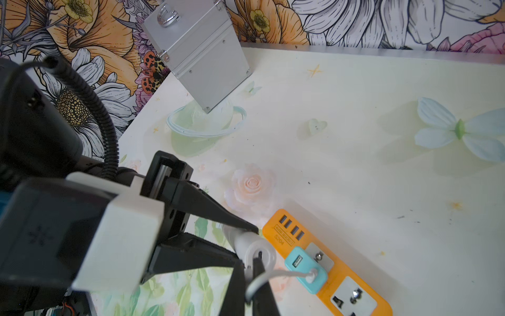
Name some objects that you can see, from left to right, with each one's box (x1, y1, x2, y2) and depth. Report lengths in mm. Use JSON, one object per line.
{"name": "silver metal case", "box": [142, 0, 250, 113], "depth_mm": 360}
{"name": "orange power strip", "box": [262, 209, 393, 316], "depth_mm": 181}
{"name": "light blue charger plug", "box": [285, 246, 328, 294], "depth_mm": 198}

